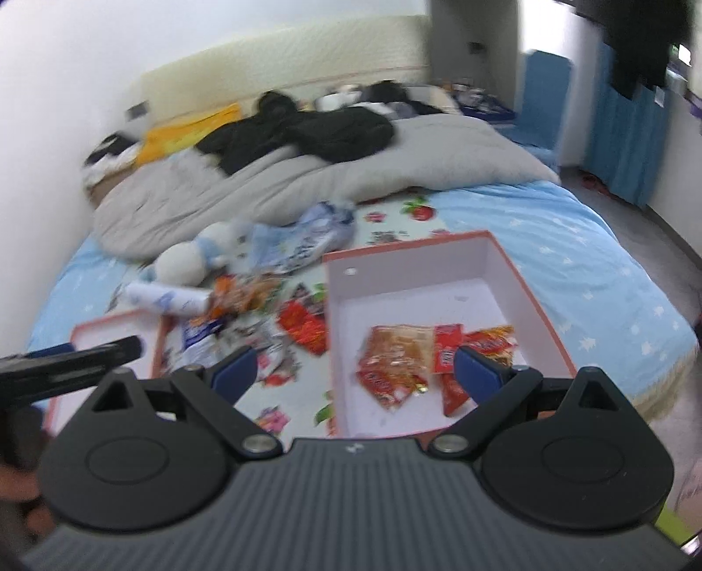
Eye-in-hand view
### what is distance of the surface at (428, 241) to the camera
57.0 cm.

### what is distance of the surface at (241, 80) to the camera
164.4 cm.

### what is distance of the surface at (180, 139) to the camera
152.9 cm.

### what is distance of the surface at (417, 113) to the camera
136.4 cm.

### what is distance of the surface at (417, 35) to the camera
162.5 cm.

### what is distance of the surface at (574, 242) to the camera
67.7 cm.

